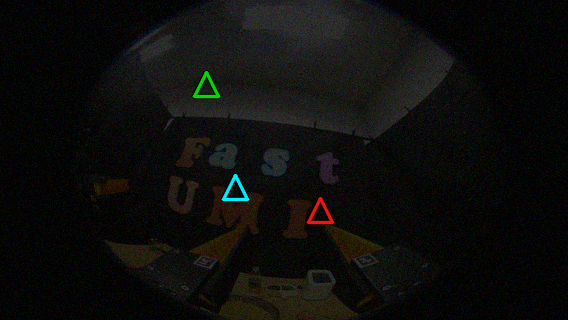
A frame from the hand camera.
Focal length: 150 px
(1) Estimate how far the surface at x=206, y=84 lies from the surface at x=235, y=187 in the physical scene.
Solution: 2.61 m
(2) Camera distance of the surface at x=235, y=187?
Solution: 0.74 m
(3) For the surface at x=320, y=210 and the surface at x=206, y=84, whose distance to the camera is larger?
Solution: The surface at x=206, y=84
